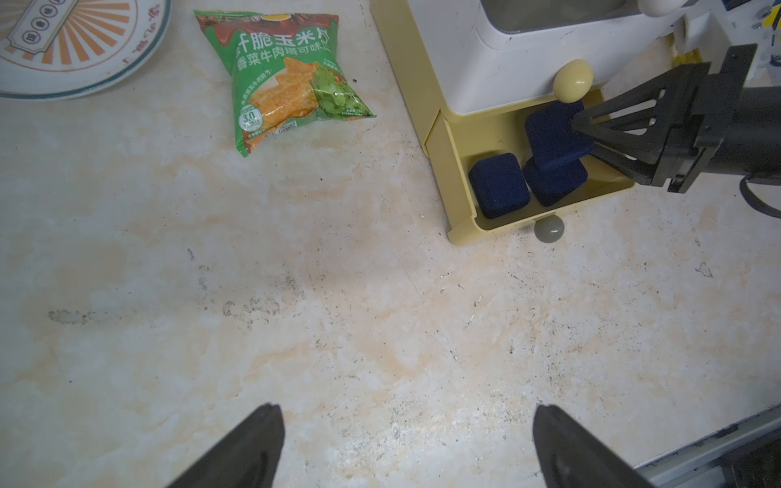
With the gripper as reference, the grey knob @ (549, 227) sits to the right.
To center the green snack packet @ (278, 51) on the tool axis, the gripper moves 10.4cm to the left and 13.1cm up.
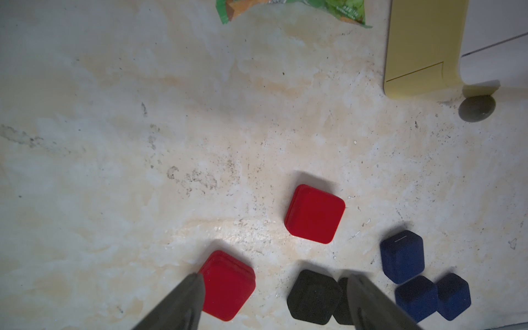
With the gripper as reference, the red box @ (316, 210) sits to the right.
